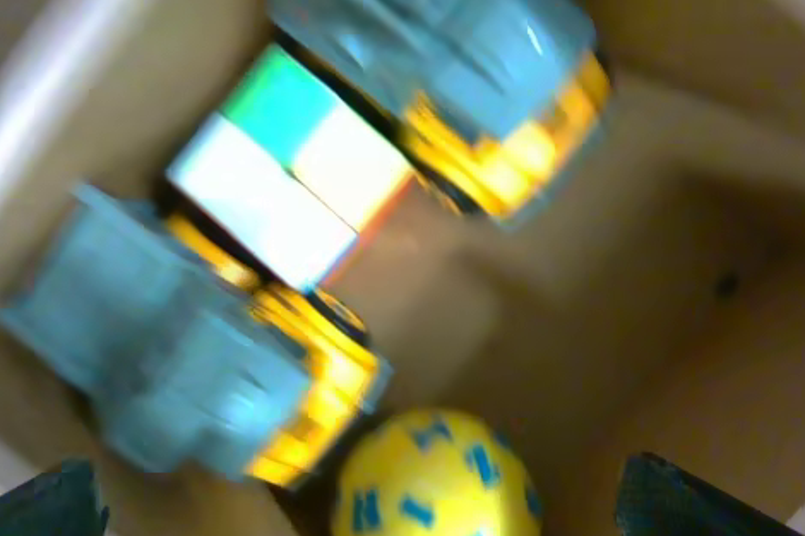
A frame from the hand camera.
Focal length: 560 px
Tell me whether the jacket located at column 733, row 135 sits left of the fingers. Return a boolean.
Not in frame.

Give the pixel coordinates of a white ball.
No white ball visible.

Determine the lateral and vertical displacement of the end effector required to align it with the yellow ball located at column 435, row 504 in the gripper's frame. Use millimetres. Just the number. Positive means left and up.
(-21, -50)

